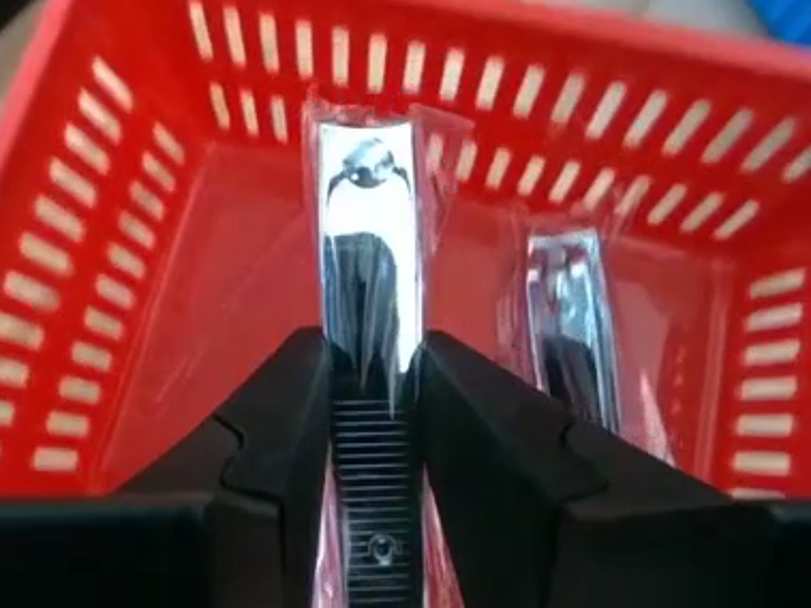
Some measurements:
### Which half of the photo could be discarded by mistake without losing the part of the red basket at (788,161), left or right?
left

### Say someone nudges the red basket at (788,161) straight away from the middle of the picture. Would it slide right or left?
right

